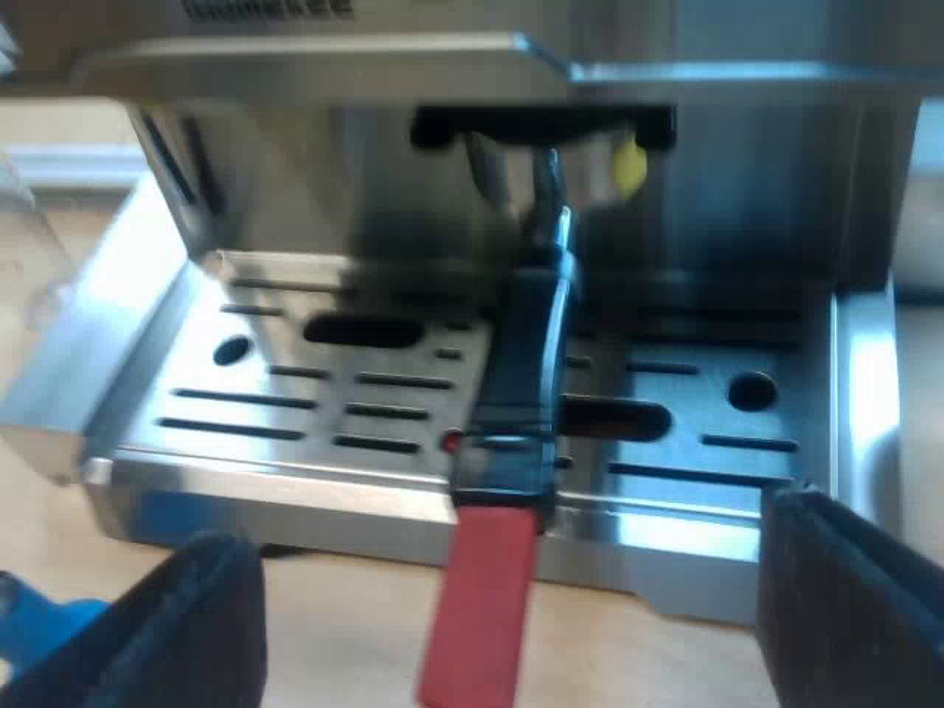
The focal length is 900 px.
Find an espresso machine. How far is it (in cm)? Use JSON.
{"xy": [440, 247], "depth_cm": 40.5}
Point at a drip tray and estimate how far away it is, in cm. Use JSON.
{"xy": [306, 398], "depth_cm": 37.5}
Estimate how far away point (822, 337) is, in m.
0.354
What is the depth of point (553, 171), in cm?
26.9
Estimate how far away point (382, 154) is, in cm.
36.8
